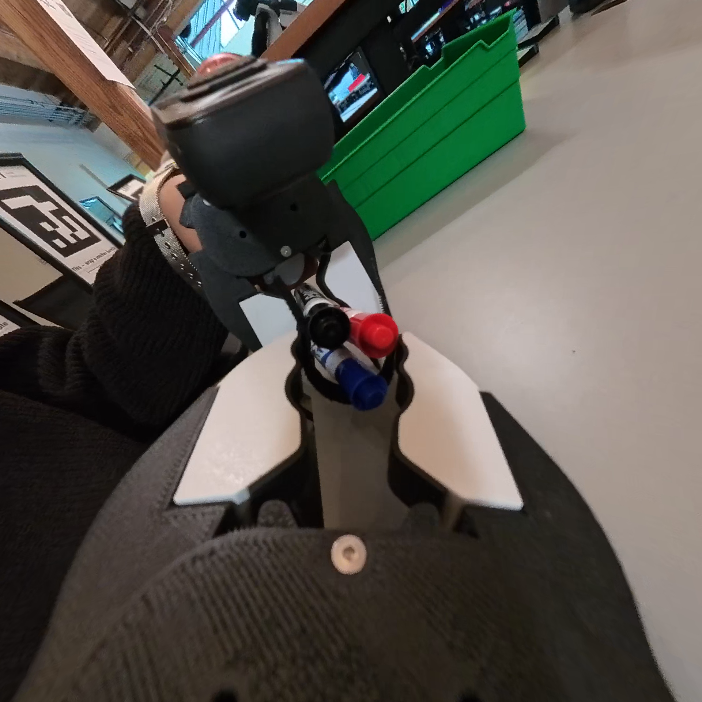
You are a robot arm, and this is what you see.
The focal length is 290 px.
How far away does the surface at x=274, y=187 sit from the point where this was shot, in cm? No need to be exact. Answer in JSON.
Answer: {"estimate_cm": 9}
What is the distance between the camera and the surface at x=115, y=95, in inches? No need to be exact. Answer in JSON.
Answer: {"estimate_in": 52}
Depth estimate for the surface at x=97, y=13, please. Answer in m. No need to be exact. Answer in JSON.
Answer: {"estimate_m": 3.71}
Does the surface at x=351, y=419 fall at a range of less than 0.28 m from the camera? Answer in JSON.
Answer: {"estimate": true}
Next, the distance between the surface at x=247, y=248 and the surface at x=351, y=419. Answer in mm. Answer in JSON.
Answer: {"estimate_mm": 134}
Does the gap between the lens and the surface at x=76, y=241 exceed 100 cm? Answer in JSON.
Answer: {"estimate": false}
